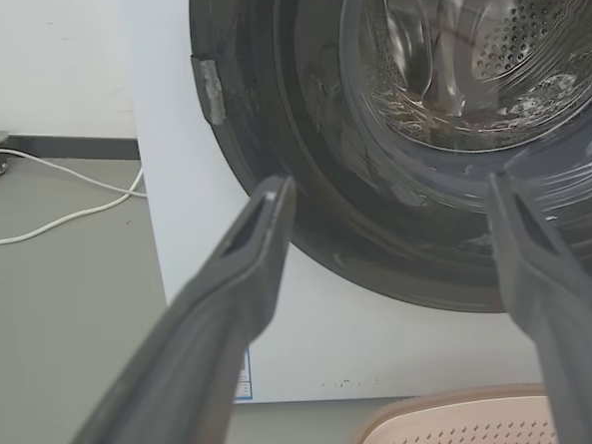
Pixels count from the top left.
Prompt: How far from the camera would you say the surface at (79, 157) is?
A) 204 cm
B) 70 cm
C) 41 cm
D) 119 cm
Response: D

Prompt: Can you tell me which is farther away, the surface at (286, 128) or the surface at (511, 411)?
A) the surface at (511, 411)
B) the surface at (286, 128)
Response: A

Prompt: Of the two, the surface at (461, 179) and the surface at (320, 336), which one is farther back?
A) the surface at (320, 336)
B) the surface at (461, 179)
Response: A

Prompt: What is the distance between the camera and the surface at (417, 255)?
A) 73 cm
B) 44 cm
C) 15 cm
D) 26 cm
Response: B

